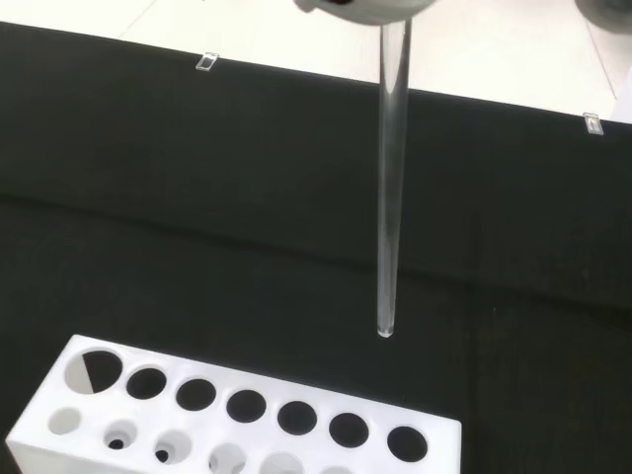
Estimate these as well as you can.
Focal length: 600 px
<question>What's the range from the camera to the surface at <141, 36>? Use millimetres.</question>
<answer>I'd estimate 2391 millimetres.</answer>
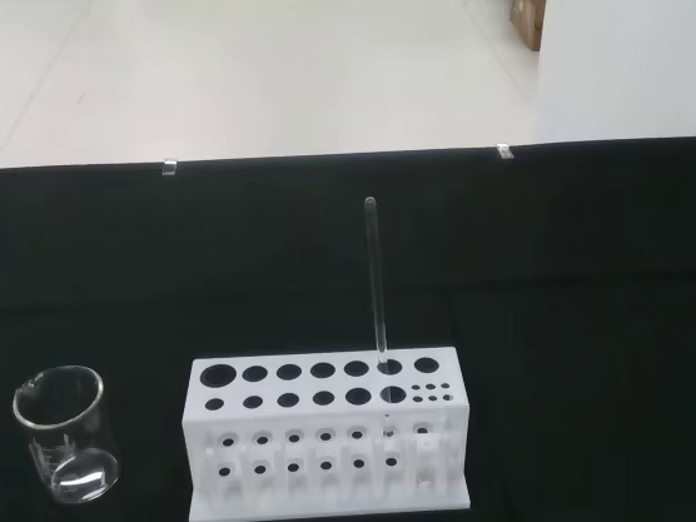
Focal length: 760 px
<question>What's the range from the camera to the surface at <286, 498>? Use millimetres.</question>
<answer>I'd estimate 639 millimetres.</answer>
